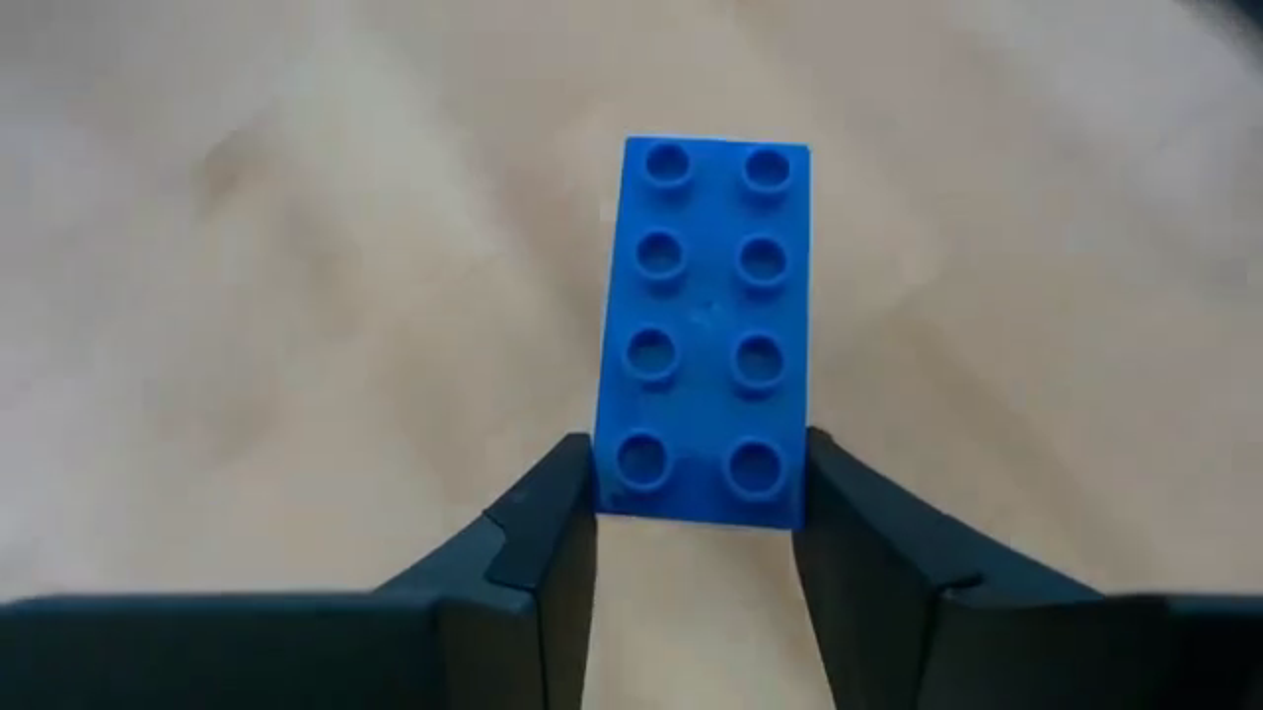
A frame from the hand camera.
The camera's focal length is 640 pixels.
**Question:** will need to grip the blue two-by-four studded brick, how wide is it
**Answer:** The blue two-by-four studded brick: about 31 mm.

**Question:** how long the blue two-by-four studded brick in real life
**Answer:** About 61 mm, I think.

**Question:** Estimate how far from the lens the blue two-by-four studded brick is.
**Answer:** 94 mm, roughly.

